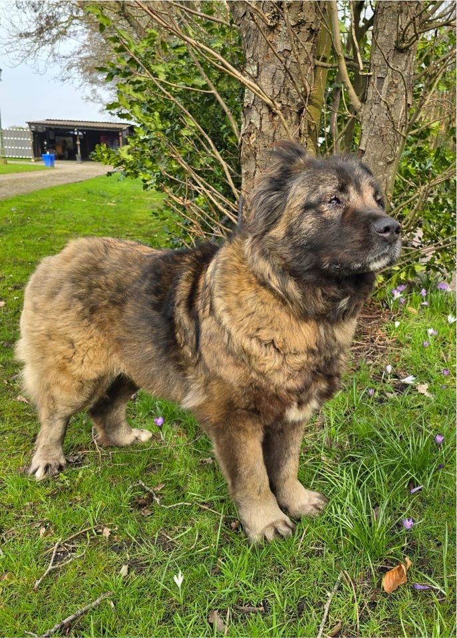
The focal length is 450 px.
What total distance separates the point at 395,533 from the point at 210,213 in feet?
11.9

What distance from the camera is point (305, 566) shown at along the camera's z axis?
7.64 ft

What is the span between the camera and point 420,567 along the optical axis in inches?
89.0

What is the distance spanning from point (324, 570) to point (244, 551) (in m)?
0.42

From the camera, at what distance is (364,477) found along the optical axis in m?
2.80

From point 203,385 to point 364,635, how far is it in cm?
137

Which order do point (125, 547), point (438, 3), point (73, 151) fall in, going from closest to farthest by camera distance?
point (125, 547) < point (438, 3) < point (73, 151)

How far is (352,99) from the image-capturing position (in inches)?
150

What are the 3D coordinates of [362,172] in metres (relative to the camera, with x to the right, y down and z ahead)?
(0.71, -0.78, 2.41)

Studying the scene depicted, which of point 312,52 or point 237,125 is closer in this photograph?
point 312,52

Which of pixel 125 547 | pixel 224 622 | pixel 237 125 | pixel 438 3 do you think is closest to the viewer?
pixel 224 622

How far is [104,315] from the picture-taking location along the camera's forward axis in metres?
2.78

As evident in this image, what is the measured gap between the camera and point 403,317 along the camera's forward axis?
443cm

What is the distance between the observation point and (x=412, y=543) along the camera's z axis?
2.40 meters

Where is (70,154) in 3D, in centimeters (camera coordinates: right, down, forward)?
(-1577, -1647, 4544)

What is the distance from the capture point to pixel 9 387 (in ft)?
13.1

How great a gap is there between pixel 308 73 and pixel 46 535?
3.66 meters

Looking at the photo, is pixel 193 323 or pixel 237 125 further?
pixel 237 125

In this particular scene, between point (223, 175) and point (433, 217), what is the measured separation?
221 centimetres

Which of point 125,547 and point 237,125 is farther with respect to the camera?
point 237,125

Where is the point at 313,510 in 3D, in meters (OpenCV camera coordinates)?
(0.49, 1.11, 2.64)

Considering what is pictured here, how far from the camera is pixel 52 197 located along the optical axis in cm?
1433

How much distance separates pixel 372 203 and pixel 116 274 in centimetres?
155
